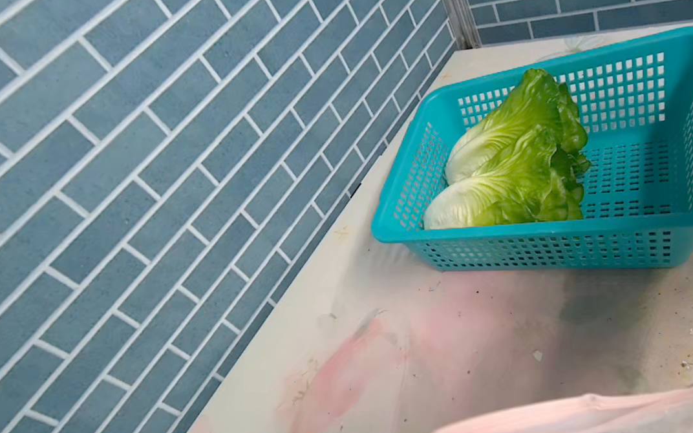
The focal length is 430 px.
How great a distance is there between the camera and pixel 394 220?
0.50m

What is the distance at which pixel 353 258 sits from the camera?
644 millimetres

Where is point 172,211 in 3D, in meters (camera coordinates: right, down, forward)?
(-0.203, -0.003, 0.569)

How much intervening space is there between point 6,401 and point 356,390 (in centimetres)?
34.4

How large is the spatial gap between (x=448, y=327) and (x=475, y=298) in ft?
0.15

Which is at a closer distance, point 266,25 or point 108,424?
point 108,424

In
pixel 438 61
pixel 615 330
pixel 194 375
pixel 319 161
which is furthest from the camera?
pixel 438 61

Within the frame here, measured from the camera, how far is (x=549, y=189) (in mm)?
398

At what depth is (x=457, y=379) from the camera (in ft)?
1.43

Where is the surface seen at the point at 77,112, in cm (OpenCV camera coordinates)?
(-26.3, -9.6, 50.0)

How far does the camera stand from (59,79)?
1.600 feet

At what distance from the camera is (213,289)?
0.61 metres

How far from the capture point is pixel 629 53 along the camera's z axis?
45.8cm

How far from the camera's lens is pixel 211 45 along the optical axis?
57.6 centimetres

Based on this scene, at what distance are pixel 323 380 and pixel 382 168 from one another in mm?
362

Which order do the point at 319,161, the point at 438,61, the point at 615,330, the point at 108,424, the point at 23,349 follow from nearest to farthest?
1. the point at 615,330
2. the point at 23,349
3. the point at 108,424
4. the point at 319,161
5. the point at 438,61

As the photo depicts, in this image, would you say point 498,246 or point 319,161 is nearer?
point 498,246

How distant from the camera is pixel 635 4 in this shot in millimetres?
655

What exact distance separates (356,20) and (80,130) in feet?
1.37

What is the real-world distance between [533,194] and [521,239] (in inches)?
1.69

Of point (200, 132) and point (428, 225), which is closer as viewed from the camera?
point (428, 225)

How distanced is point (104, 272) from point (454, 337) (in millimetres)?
393

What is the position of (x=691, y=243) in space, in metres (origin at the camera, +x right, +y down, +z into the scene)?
(0.310, 0.022, 0.343)
